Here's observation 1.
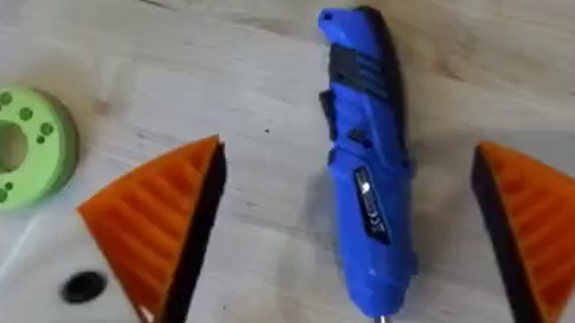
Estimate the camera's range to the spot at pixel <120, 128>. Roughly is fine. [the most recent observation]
about 429 mm
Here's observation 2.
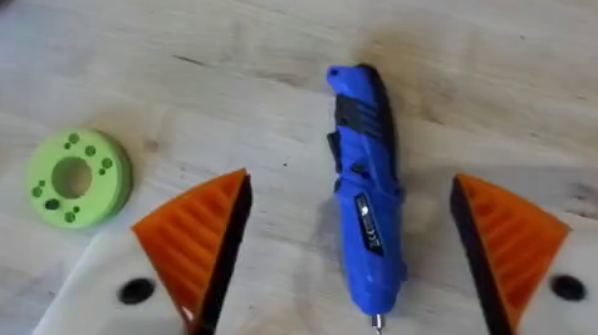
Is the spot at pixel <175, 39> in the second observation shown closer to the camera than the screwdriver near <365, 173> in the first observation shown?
nope
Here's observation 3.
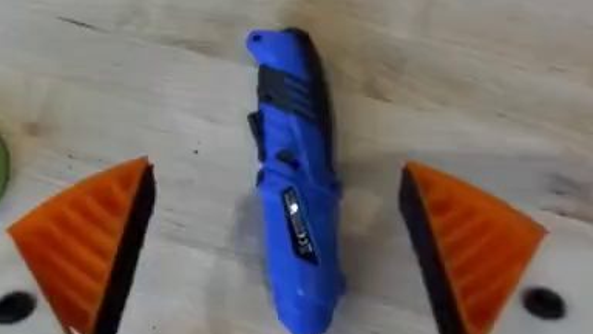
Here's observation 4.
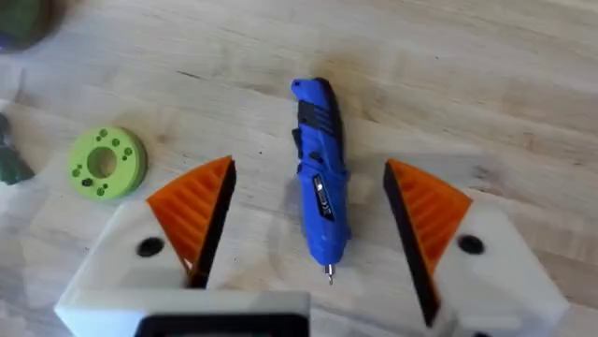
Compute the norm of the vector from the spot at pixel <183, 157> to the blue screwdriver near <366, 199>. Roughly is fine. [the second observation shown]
about 175 mm
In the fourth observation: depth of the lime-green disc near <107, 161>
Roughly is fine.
about 420 mm
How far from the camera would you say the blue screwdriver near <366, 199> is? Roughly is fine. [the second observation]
about 356 mm
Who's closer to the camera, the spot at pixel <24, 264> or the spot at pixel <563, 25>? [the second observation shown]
the spot at pixel <563, 25>
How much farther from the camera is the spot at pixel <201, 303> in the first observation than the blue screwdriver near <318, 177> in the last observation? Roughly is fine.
56 mm
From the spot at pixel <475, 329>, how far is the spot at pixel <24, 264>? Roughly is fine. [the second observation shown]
about 409 mm
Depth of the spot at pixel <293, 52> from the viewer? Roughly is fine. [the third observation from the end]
about 417 mm
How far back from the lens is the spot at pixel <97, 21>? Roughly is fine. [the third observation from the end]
about 452 mm
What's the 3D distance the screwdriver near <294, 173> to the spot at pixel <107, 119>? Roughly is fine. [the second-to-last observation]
about 149 mm
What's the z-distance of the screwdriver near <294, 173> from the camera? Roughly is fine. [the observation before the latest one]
about 362 mm
